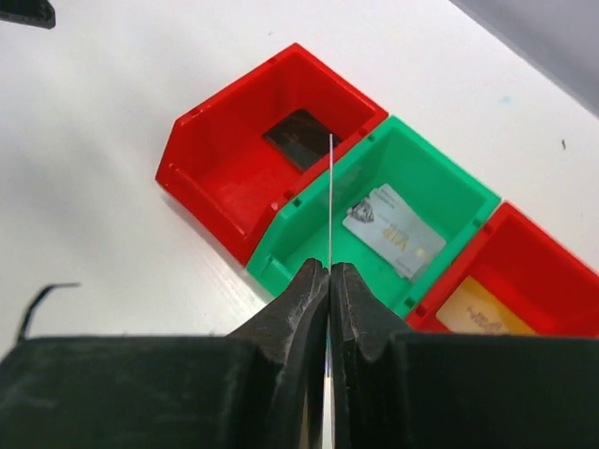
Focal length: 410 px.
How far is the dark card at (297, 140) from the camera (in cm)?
43.6
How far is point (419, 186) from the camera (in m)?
0.37
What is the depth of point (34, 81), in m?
0.43
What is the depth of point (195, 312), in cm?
34.3
